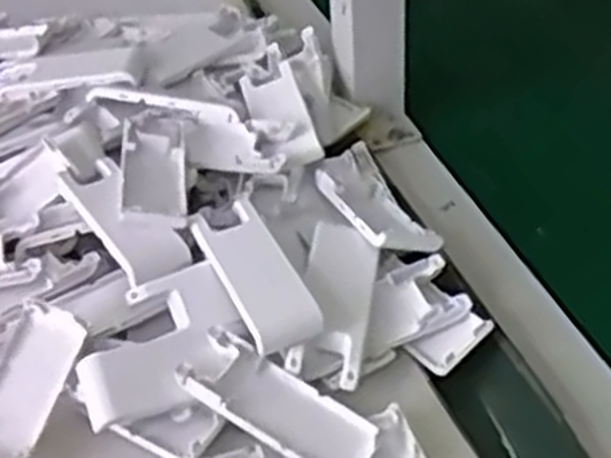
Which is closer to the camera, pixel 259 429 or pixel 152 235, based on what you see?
pixel 259 429

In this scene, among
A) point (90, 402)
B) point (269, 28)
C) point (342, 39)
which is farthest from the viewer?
point (269, 28)

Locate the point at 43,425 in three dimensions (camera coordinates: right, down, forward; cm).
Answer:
(-13.4, 10.0, 49.9)

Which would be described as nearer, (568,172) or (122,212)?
(122,212)

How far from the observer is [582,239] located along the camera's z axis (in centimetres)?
73.7

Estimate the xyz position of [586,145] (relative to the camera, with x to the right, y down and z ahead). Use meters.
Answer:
(0.202, -0.061, 0.722)

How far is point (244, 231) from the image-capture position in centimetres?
54.8

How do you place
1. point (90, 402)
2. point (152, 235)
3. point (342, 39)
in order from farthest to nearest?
1. point (342, 39)
2. point (152, 235)
3. point (90, 402)

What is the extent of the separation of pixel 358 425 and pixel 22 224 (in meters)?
0.22

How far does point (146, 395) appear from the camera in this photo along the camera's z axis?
1.611 feet

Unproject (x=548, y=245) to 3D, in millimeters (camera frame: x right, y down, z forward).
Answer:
(179, 12, 742)

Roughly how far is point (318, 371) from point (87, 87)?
0.832ft

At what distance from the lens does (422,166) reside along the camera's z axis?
66.8cm

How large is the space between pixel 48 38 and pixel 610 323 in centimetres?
47.6

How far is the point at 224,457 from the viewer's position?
48.9 centimetres

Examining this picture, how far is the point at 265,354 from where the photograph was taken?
0.51m

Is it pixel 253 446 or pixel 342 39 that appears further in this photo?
pixel 342 39

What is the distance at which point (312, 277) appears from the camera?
54.0 cm

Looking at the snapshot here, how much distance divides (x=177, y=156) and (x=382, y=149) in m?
0.16

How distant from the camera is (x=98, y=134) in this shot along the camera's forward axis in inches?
24.57

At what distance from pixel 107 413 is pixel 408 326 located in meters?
0.17

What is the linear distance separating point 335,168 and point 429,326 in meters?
0.14

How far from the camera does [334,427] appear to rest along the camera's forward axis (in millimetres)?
495
